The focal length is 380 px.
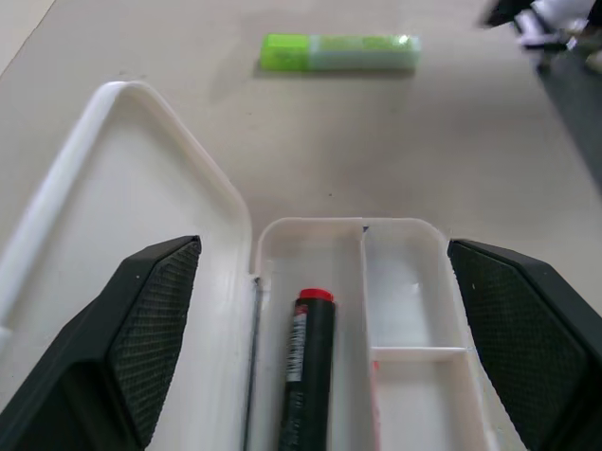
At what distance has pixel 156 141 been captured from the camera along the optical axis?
13.9cm

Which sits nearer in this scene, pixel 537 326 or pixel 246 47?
pixel 537 326

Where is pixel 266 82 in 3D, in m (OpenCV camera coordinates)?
(-0.025, -0.105, 0.275)

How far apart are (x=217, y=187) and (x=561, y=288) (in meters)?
0.15

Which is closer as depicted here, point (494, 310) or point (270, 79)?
point (494, 310)

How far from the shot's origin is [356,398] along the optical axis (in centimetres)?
15.3

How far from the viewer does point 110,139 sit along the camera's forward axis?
116 millimetres

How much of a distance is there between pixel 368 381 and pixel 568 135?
19.8 centimetres

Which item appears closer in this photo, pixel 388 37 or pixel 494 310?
pixel 494 310

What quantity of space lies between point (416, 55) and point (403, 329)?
0.671ft

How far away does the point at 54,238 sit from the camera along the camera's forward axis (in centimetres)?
9.2

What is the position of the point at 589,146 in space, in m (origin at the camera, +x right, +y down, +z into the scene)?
(0.174, -0.048, 0.223)

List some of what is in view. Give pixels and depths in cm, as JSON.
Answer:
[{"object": "green marker", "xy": [338, 52], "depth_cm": 27.3}, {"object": "red marker", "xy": [308, 372], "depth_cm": 15.3}]

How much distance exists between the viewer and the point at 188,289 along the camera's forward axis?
0.307 feet

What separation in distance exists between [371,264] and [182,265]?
0.373 ft

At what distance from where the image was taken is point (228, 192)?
0.20 m

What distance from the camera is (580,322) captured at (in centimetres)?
6.0

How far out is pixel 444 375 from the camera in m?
0.15
